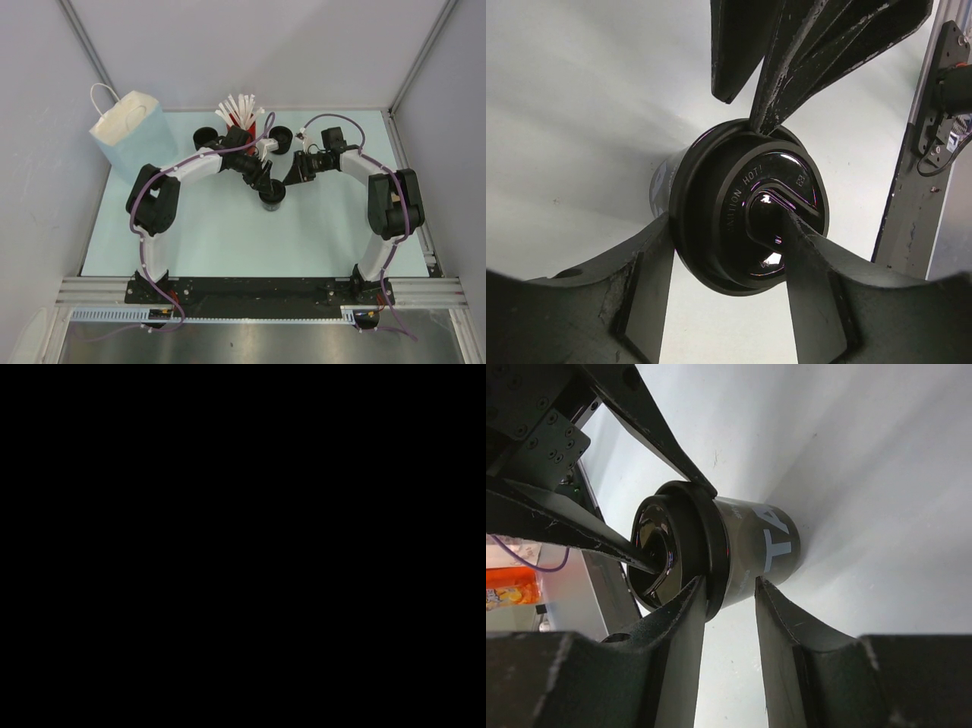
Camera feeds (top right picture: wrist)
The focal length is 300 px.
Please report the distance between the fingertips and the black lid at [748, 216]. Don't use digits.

Two centimetres

